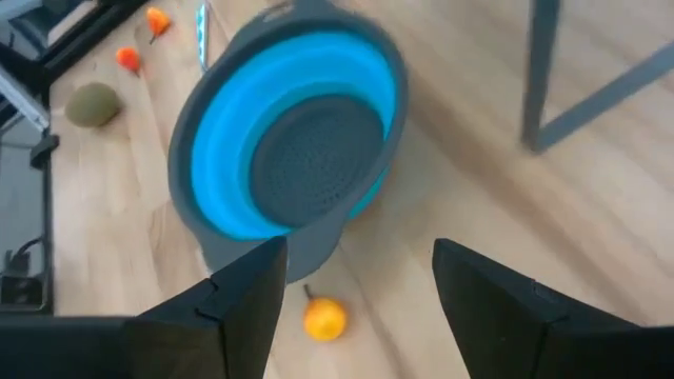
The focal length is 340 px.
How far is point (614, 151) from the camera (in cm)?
23.4
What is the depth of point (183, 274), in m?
0.334
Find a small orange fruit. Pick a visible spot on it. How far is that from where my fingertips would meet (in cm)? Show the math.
Where the fingertips would meet: at (366, 250), depth ≈ 10.9 cm
Small orange fruit: at (326, 312), depth ≈ 24.1 cm
Ahead = object depth - fingertip depth = 24.1 - 10.9 = 13.2 cm
Right of the fingertips ≈ -1.5 cm
Down from the fingertips ≈ 6.6 cm
Distance = √(ahead² + right² + down²) = √(13.2² + (-1.5)² + 6.6²) = 14.8 cm
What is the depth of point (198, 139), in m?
0.300
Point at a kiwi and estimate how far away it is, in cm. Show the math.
Pixel: (95, 104)
Edge pixels: (74, 123), (110, 88)
Apparent size = √((110 - 74)² + (123 - 88)²) = 50 px
Real size ≈ 7.0 cm
Distance = focal length × real size / apparent size = 340 × 7.0 / 50 = 47.6 cm
